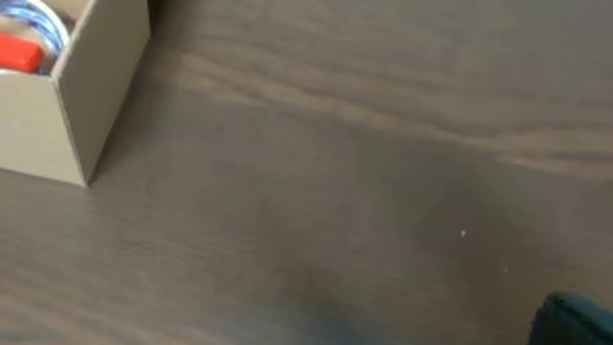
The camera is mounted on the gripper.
point [385, 94] distance from lens: 45.3 centimeters
point [544, 111] distance from lens: 45.9 centimeters
point [227, 223] distance from lens: 38.6 centimeters
point [68, 317] distance from lens: 34.4 centimeters
point [536, 84] distance from lens: 47.1 centimeters
point [415, 107] distance from lens: 45.0 centimeters
camera depth of point [117, 205]: 38.4 centimeters
